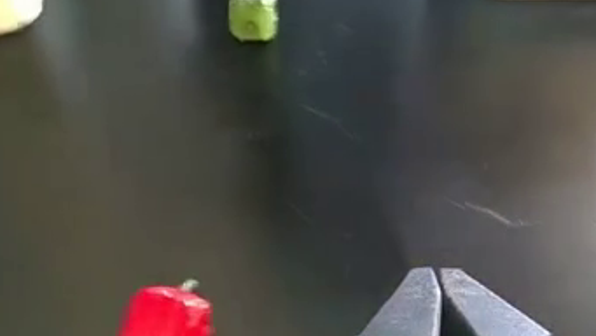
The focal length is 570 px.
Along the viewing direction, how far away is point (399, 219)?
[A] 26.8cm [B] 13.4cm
A
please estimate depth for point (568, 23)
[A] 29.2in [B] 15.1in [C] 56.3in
B
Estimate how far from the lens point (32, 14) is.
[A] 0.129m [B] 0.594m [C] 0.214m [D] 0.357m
D
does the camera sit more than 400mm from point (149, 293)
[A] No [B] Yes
A
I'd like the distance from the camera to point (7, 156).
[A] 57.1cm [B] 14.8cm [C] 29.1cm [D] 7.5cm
C
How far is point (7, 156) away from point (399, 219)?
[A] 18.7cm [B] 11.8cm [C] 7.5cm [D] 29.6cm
A
